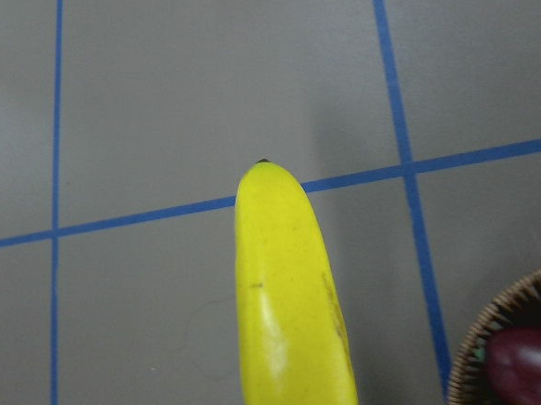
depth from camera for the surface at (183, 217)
44.1cm
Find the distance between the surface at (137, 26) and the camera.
50.6cm
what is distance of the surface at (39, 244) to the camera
51.4cm
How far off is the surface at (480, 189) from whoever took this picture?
34.0cm
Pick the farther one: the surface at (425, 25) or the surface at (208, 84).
The surface at (208, 84)
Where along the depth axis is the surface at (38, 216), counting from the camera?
52.1cm
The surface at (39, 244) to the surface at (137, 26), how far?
28.8cm
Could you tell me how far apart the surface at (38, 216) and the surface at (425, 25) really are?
47.6cm
